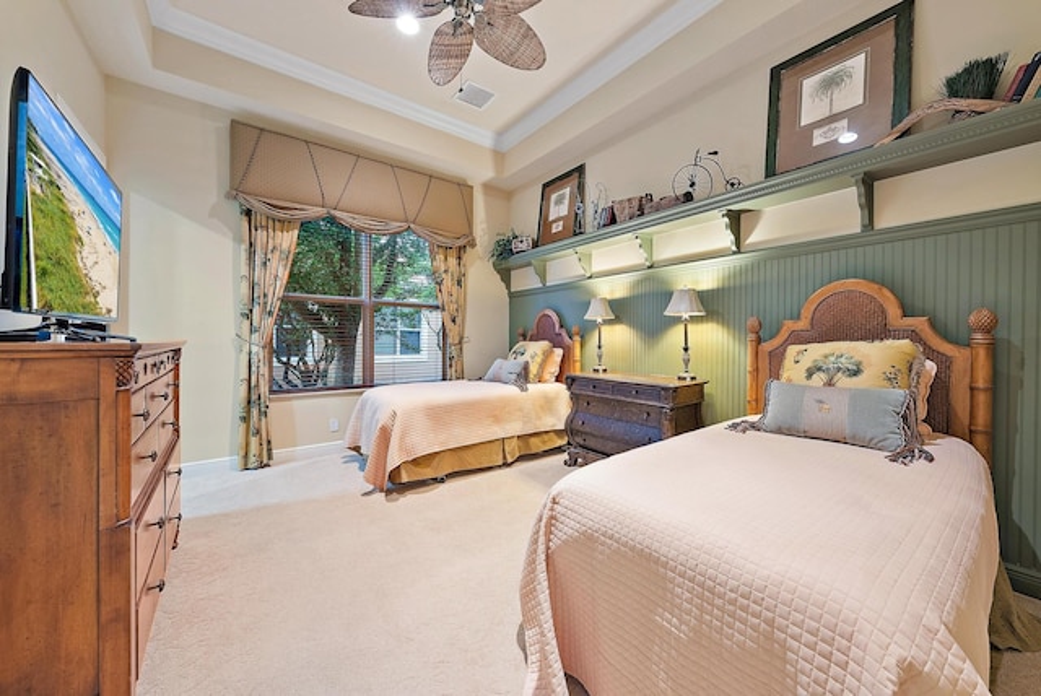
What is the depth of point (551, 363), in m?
4.223
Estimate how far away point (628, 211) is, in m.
3.460
